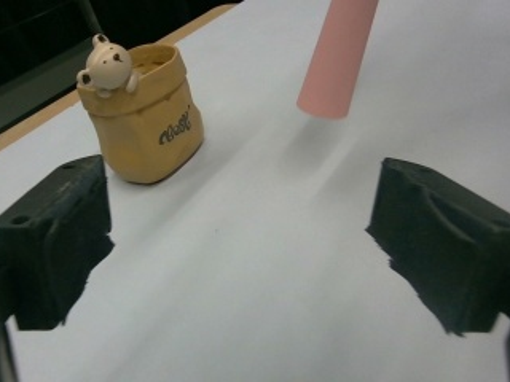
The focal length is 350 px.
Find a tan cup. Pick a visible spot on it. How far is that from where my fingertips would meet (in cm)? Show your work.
Where the fingertips would meet: at (247, 197), depth ≈ 11.2 cm
Tan cup: at (147, 121), depth ≈ 23.4 cm
Ahead = object depth - fingertip depth = 23.4 - 11.2 = 12.2 cm
Right of the fingertips ≈ -5.7 cm
Down from the fingertips ≈ -4.9 cm
Distance = √(ahead² + right² + down²) = √(12.2² + (-5.7)² + (-4.9)²) = 14.3 cm
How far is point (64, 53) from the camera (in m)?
1.66
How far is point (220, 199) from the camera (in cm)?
23.6
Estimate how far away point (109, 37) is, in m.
1.70
